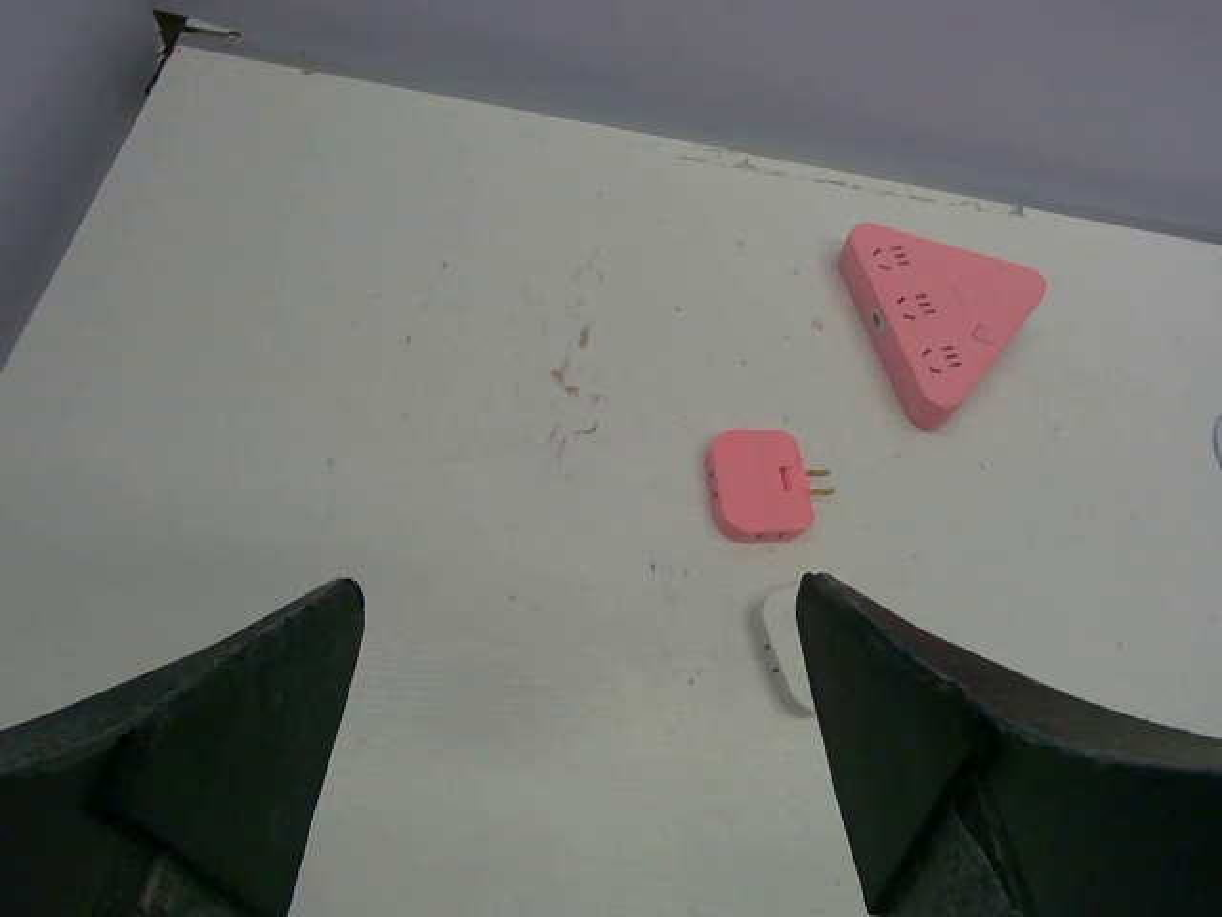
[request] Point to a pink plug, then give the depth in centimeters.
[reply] column 762, row 484, 42.3 cm
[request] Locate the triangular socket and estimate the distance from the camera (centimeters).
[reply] column 940, row 325, 47.9 cm
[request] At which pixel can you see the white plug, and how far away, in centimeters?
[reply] column 783, row 652, 38.2 cm
